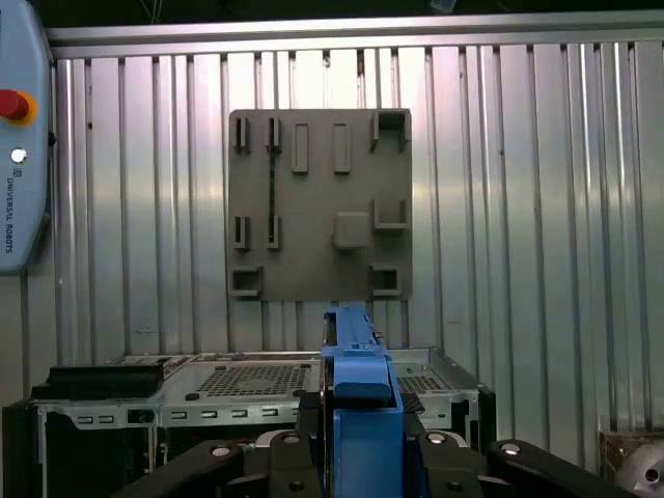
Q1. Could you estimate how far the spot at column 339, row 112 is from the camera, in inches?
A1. I'd say 18.6 inches.

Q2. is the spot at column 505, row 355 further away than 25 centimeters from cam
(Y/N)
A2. Y

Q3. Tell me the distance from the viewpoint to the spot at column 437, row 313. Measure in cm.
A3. I'd estimate 47.5 centimeters.

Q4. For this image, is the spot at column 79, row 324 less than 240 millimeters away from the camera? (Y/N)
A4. N

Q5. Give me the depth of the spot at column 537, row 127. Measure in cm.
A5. Depth: 48.1 centimeters.

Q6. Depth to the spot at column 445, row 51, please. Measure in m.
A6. Roughly 0.482 meters from the viewpoint.

